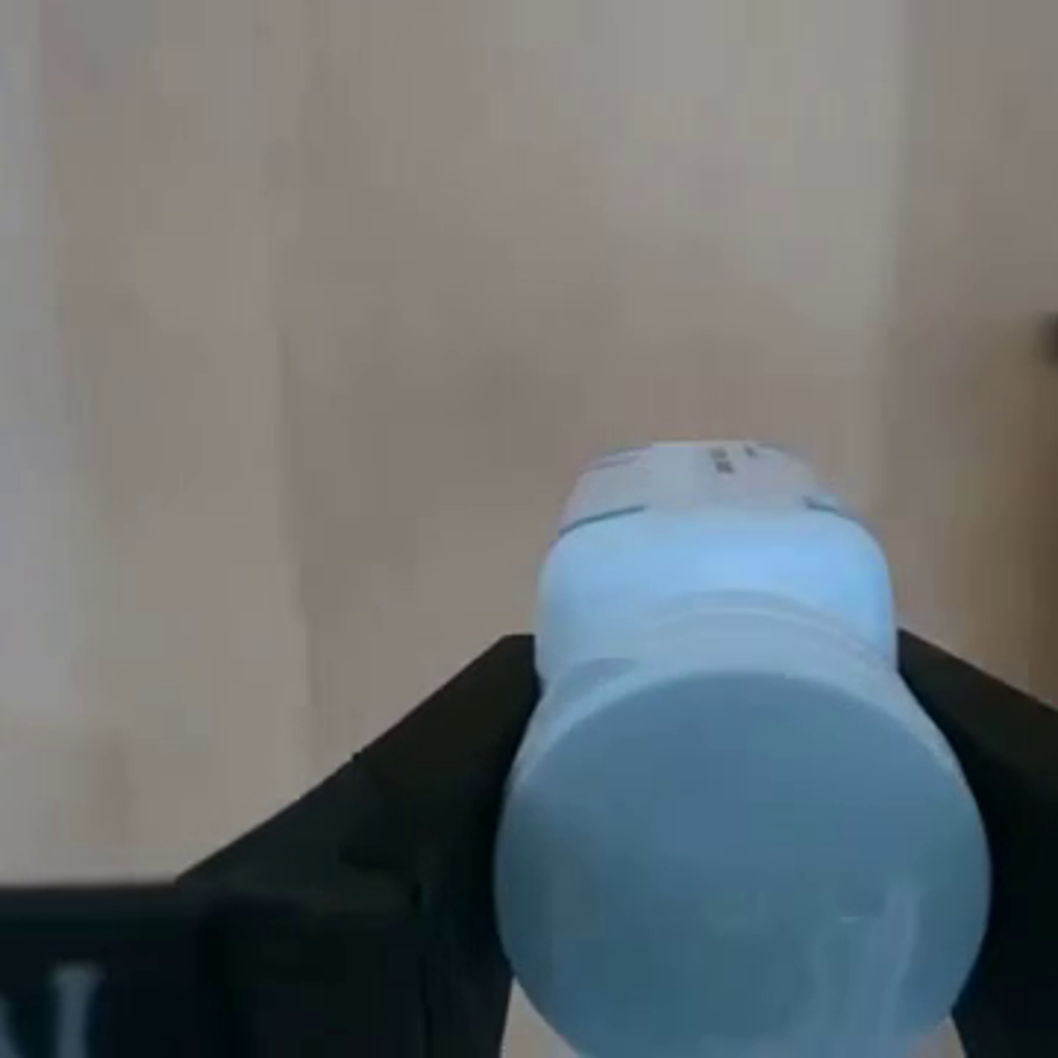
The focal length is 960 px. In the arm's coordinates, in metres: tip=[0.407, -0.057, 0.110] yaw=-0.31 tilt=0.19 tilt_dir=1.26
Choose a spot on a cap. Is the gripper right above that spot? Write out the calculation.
Cap: at (545, 794)
Going straight down, the gripper lands at: (693, 683)
Gap right in the picture ≈ -0.015 m
Gap up in the picture ≈ 0.004 m
Picture right, in the arm's axes = (cos(yaw), sin(yaw)) = (cos(-0.31), sin(-0.31)) = (0.952, -0.305)
Picture up, in the arm's axes = (-sin(yaw), cos(yaw)) = (0.305, 0.952)
Move = gap right × picture right + gap up × picture up = -0.015 × (0.952, -0.305) + 0.004 × (0.305, 0.952) = (-0.013, 0.008) m
Target = tip + move = (0.407, -0.057) + (-0.013, 0.008) = (0.394, -0.049) m
Distance to move = √((-0.013)² + 0.008²) = 0.015 m
Lined up (within 0.02 m)? 0.015 < 0.02, so yes
